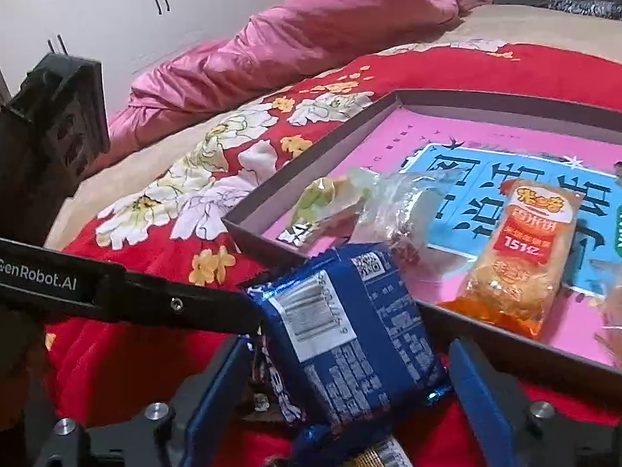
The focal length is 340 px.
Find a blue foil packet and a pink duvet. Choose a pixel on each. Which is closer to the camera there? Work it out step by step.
Blue foil packet: at (347, 344), depth ≈ 10.7 cm
Pink duvet: at (349, 13), depth ≈ 63.8 cm
Compare the depths: 10.7 < 63.8
Closer: blue foil packet
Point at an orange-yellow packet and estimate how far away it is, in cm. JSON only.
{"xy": [511, 286], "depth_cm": 12.6}
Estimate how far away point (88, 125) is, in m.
0.13
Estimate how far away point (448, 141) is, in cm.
27.1
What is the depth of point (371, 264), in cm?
12.3
